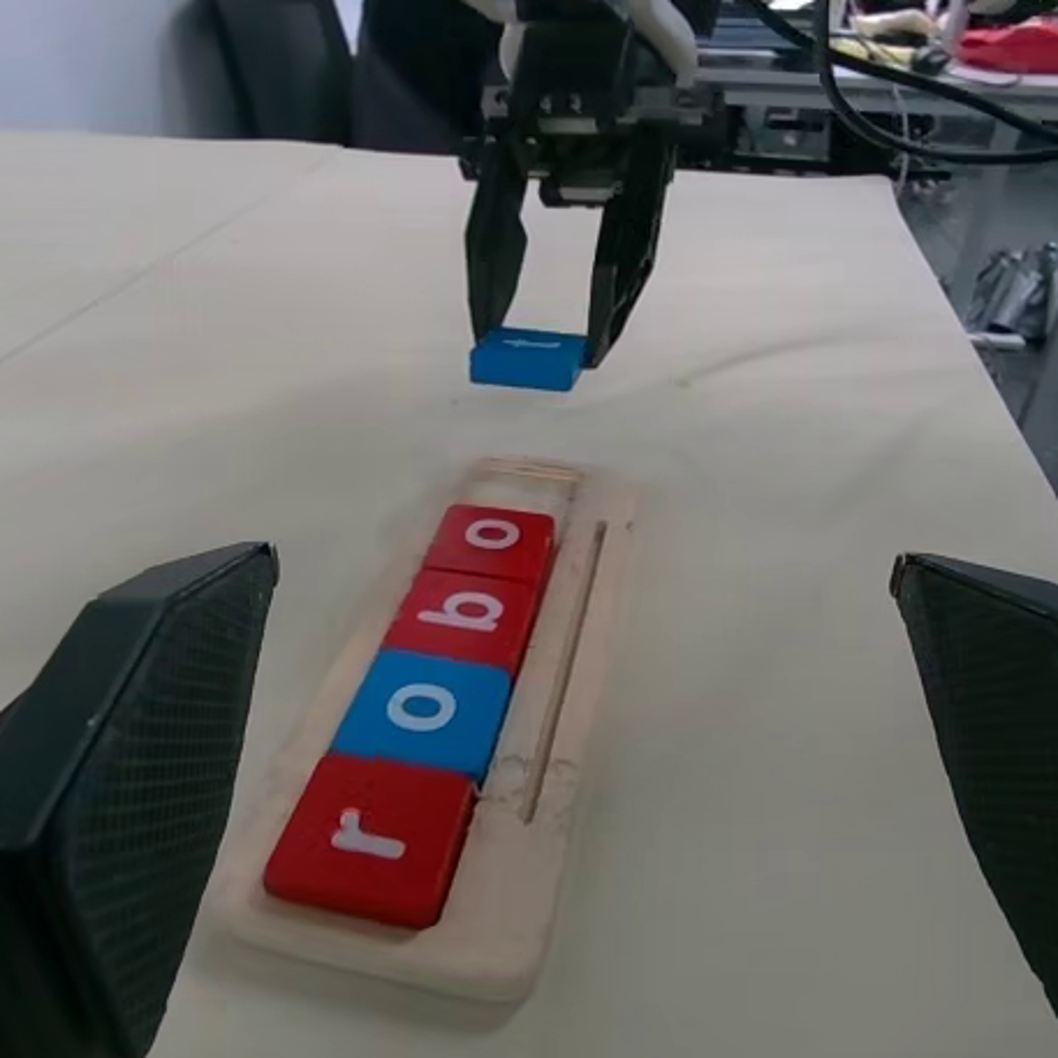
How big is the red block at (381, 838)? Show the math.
Physical size: about 3.2 cm
Edge pixels: (291, 818), (456, 856)
Size in the image = sqrt((456 - 291)^2 + (856 - 818)^2) = 169 px
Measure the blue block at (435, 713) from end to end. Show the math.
Physical size: about 3.2 cm
Edge pixels: (356, 697), (498, 727)
Size in the image = sqrt((498 - 356)^2 + (727 - 697)^2) = 145 px
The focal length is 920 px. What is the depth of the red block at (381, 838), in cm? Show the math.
Depth = focal length * physical size / size in the image = 920 * 3.2 / 169 = 17.4 cm
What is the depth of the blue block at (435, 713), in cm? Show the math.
Depth = focal length * physical size / size in the image = 920 * 3.2 / 145 = 20.3 cm
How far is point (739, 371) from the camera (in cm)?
38.0
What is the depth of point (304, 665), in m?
0.222
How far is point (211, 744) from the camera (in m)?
0.080
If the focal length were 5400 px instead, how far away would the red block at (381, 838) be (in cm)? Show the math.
Depth = focal length * physical size / size in the image = 5400 * 3.2 / 169 = 102.2 cm
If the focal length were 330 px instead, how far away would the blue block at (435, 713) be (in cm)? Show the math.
Depth = focal length * physical size / size in the image = 330 * 3.2 / 145 = 7.3 cm
